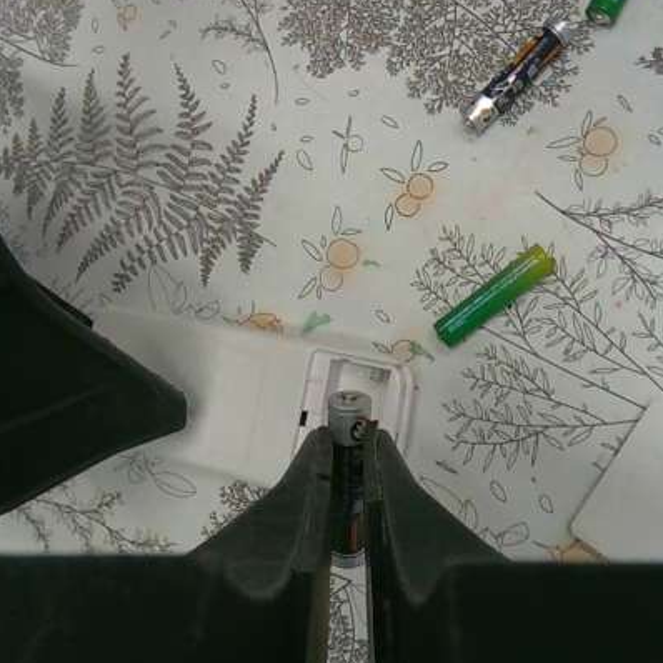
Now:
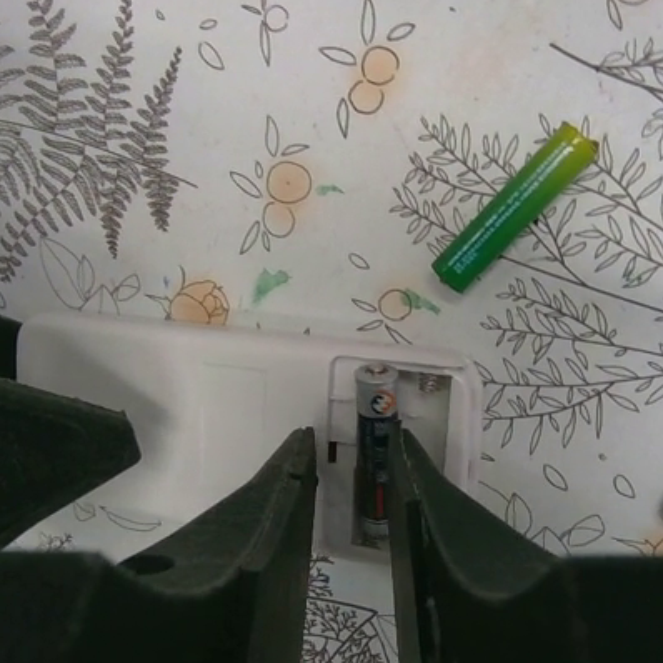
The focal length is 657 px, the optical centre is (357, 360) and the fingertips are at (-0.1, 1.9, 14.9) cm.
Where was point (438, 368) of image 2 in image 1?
[427, 402]
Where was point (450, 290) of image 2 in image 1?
[444, 345]
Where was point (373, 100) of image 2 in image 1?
[412, 208]
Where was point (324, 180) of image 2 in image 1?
[368, 256]
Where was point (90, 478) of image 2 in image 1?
[154, 432]
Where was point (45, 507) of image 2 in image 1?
[125, 444]
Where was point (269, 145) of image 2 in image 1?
[333, 226]
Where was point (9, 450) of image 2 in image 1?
[117, 398]
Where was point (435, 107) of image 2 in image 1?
[453, 220]
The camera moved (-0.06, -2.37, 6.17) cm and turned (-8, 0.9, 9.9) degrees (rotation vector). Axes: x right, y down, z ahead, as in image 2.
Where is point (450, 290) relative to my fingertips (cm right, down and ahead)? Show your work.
Match in image 1: (444, 345)
Lens distortion: small
With the camera's turn undone = (444, 345) rotated by (8, -0.9, -9.9) degrees = (423, 239)
Disparity in y = 239 - 290 = -51 px
Pixels from centre = 239 - 360 = -121 px
Depth = (focal length * move down - pixels from centre * move ahead) / disparity = (657 * (-2.37) - (-121) * 6.17) / (-51) = (-1557.09 - (-746.57)) / (-51) = -810.52 / (-51) = 15.9 cm
Right of the camera = (x - centre x) * depth / focal length = (450 - 357) * 15.9 / 657 = 2.3 cm
Down from the camera = (y - centre y) * depth / focal length = (290 - 360) * 15.9 / 657 = -1.7 cm
Offset = (right, down, depth) - fingertips = (2.3, -1.7, 15.9) - (-0.1, 1.9, 14.9) = (2.4, -3.6, 1.0) cm
Between the fingers? no
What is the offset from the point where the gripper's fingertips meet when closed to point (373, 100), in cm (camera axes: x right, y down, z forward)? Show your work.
Match in image 1: (412, 208)
Lens distortion: small
With the camera's turn undone = (412, 208) rotated by (8, -0.9, -9.9) degrees = (368, 101)
Disparity in x = 368 - 373 = -5 px, too small to triangulate
Depth ≈ 16.1 cm
Right of the camera = (x - centre x) * depth / focal length = (373 - 357) * 16.1 / 657 = 0.4 cm
Down from the camera = (y - centre y) * depth / focal length = (100 - 360) * 16.1 / 657 = -6.4 cm
Offset = (right, down, depth) - fingertips = (0.4, -6.4, 16.1) - (-0.1, 1.9, 14.9) = (0.5, -8.3, 1.2) cm
Between the fingers? no
